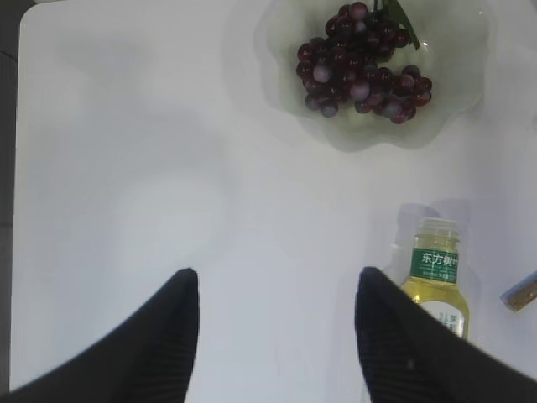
How far do I shift left or right to line up with the grape seen at 361,88? In metres, please.
From here, 0.081 m to the right.

How far apart are the jaw tips and the bottle seen at 431,287? In metres, please.
0.298 m, roughly.

What is the projected distance from the fingertips to the grape seen at 361,88 along the approach direction? In metres, please.
Roughly 0.287 m ahead of the tips.

Which way, up or down in the wrist camera picture, should the jaws move so they point straight at the grape seen at 361,88?
Up.

